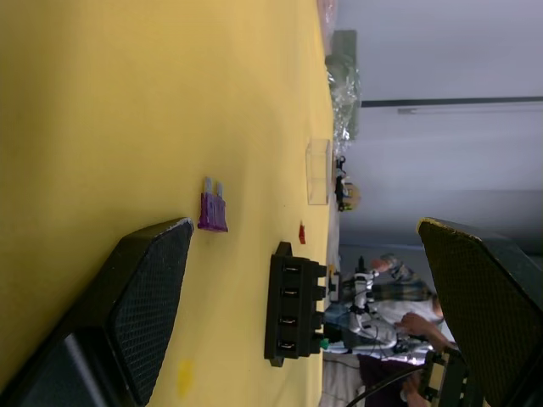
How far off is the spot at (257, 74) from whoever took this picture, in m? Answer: 0.186 m
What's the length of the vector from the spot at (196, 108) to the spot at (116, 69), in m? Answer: 0.039 m
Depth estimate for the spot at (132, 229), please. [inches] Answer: 3.2 in
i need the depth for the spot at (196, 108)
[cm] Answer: 11.5 cm
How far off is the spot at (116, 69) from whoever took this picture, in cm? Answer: 7.8 cm
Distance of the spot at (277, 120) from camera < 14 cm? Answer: no
